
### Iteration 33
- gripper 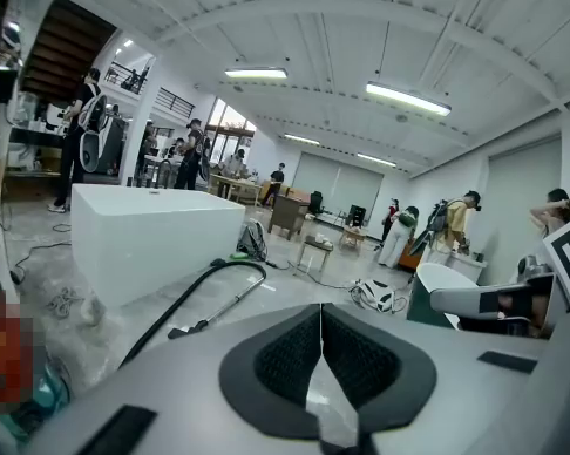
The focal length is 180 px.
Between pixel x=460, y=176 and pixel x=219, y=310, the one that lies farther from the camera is pixel x=460, y=176.
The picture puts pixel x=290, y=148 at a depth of 17.9 feet.

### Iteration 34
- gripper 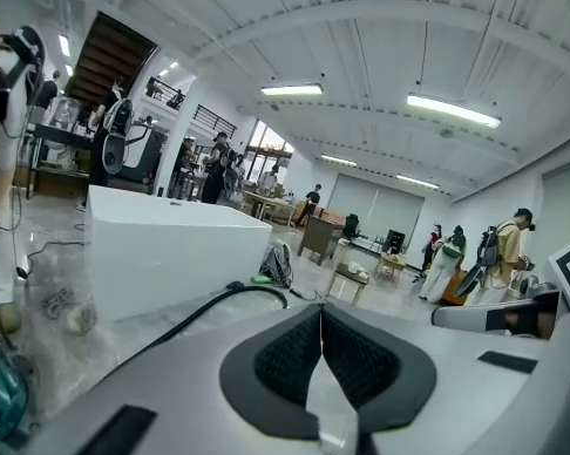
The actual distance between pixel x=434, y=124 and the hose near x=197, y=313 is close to 12.7 feet.
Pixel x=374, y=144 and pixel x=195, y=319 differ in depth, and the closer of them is pixel x=195, y=319.
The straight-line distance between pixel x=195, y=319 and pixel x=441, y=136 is 11.4 feet.
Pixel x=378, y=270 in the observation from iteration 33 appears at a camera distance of 9.3 feet.
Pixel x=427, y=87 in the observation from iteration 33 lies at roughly 5.0 feet from the camera.
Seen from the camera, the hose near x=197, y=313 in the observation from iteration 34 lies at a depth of 3.6 feet.
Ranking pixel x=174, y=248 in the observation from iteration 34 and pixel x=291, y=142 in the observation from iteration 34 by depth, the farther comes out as pixel x=291, y=142 in the observation from iteration 34.
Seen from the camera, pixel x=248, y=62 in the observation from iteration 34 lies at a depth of 7.9 feet.
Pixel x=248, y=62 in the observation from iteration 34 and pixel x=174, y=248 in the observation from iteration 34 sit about 10.8 feet from each other.
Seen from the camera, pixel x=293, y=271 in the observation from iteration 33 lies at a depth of 6.9 feet.
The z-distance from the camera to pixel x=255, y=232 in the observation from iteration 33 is 7.2 feet.
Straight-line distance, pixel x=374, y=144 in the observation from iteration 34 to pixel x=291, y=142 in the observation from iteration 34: 7.9 feet.
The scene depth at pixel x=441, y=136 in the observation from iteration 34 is 5.7 feet.
